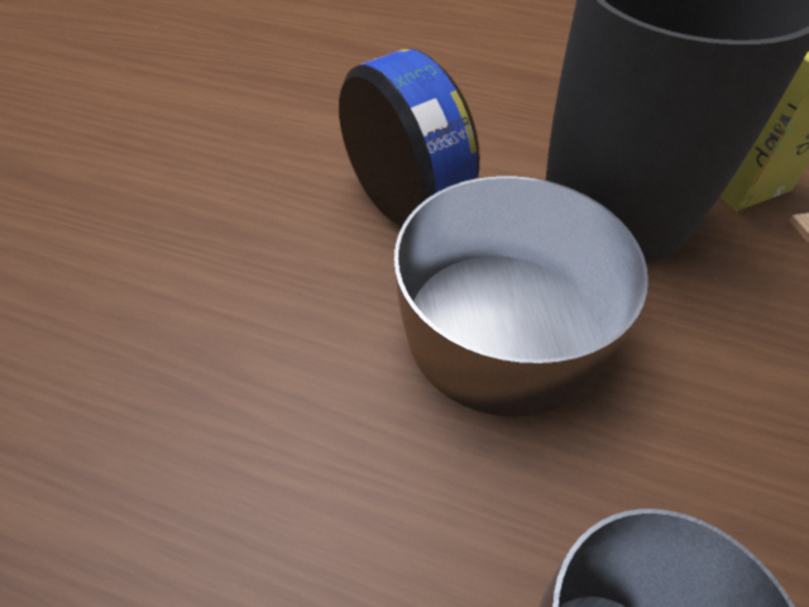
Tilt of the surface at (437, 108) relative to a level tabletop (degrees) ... 36
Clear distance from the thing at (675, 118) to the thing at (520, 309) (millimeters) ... 13
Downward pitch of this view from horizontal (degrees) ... 52
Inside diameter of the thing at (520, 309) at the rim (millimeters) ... 100
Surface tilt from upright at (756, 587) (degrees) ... 1
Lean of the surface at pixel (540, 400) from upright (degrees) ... 8
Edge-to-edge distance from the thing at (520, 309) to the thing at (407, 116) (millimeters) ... 6
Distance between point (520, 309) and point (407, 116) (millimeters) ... 104
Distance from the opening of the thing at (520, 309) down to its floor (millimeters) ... 48
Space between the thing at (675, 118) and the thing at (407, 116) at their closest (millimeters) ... 39
